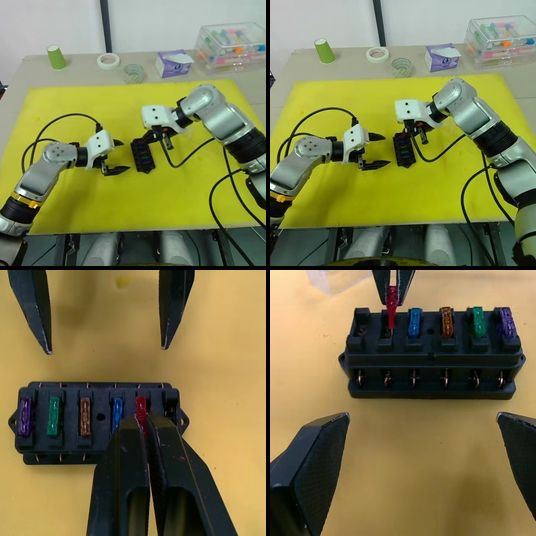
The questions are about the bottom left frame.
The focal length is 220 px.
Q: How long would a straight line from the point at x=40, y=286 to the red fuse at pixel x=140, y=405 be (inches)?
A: 3.3 in
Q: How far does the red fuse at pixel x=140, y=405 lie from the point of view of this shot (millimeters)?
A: 109 mm
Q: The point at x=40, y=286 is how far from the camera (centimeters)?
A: 11.3 cm
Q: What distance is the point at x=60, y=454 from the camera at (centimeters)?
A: 12.1 cm
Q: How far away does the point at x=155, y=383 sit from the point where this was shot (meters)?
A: 0.142 m
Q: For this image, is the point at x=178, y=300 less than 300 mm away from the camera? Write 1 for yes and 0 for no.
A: 1
